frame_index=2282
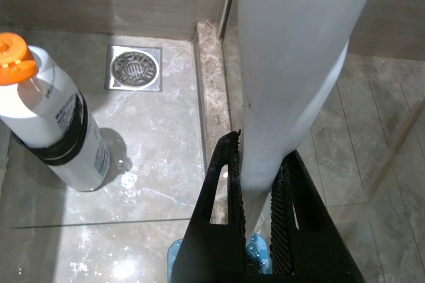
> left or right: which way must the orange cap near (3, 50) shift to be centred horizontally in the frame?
Right.
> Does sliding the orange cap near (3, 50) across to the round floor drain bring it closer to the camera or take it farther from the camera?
Farther.
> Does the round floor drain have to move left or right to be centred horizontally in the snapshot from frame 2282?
Right.
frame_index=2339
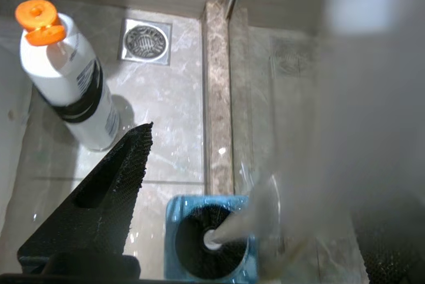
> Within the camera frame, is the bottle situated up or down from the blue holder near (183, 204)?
Up.
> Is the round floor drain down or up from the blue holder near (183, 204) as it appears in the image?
Up.
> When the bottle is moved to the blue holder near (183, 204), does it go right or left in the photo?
Right.
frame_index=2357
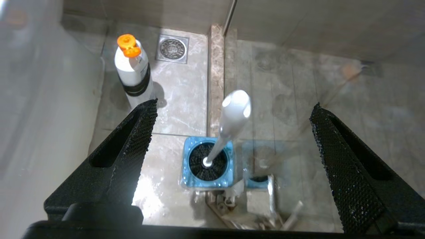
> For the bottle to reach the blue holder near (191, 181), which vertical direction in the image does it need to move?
Down.
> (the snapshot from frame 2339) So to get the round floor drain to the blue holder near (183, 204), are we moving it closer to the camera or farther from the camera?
Closer.
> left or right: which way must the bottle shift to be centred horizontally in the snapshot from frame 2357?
Right.
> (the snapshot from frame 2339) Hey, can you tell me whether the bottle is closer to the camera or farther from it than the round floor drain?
Closer.
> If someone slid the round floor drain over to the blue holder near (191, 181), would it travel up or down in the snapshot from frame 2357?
Down.
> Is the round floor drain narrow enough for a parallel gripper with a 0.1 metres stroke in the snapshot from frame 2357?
Yes.
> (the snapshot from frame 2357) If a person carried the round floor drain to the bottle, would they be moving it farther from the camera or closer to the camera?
Closer.
